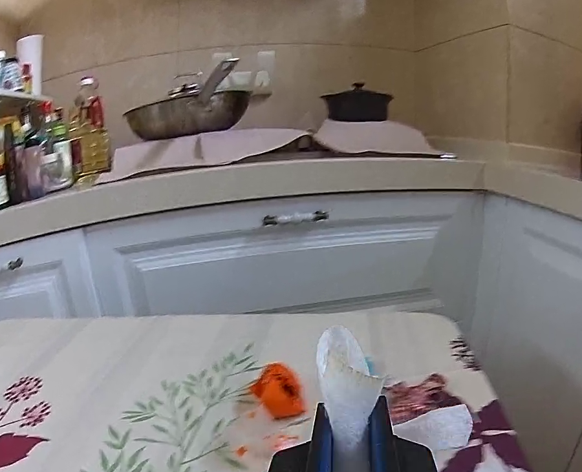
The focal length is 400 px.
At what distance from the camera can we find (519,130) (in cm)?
83.2

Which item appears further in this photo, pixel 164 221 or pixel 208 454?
pixel 164 221

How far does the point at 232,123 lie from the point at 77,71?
2.086 ft

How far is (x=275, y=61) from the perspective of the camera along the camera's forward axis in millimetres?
1176

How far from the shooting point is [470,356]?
0.37 metres

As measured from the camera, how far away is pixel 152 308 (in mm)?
718

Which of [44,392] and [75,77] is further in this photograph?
[75,77]

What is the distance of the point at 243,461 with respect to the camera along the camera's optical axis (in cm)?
25.8

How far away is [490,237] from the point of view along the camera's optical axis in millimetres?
776

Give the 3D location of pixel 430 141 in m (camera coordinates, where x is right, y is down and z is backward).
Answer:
(0.435, -0.319, -1.206)

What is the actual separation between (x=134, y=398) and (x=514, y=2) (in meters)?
1.10

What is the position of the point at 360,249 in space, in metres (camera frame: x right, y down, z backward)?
(0.135, 0.026, -0.764)

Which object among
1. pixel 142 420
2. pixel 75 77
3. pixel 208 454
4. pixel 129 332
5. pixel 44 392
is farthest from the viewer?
pixel 75 77

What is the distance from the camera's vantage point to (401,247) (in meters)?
0.78

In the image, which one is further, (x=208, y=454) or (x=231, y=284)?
(x=231, y=284)

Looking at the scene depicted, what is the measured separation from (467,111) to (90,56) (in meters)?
1.14

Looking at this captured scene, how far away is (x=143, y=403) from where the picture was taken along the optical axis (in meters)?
0.34

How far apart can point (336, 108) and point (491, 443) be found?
0.88 meters

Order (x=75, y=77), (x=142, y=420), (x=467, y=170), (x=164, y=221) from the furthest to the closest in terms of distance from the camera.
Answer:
(x=75, y=77), (x=467, y=170), (x=164, y=221), (x=142, y=420)

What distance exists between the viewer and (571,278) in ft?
1.80

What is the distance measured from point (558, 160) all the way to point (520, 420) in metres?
0.67

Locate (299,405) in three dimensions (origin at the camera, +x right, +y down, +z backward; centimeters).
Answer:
(0.5, 13.8, -30.6)

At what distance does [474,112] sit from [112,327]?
3.202 ft
